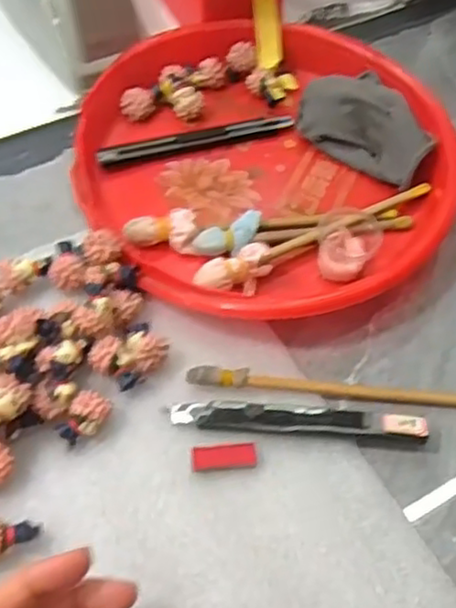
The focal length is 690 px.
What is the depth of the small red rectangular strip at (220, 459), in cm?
35.4
